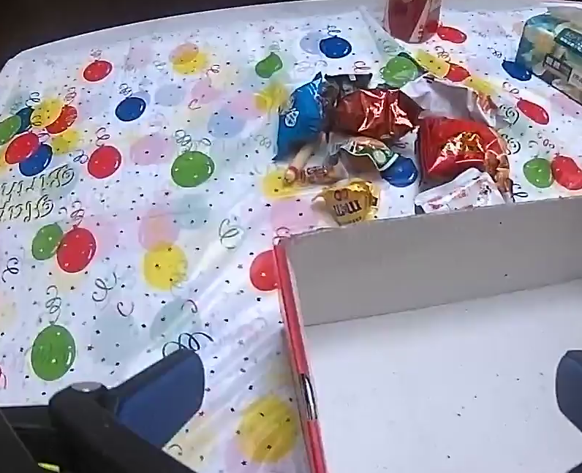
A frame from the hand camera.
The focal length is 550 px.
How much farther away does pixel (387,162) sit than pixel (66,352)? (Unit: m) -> 0.088
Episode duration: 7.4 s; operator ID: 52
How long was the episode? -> The episode lasted 7.4 s.
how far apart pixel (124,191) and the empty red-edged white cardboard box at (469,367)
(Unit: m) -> 0.364
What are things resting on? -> A table with a party-themed cover
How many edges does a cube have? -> A cube has 12 edges.
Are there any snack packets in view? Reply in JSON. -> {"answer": "yes"}
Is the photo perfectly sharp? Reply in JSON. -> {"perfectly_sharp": false}
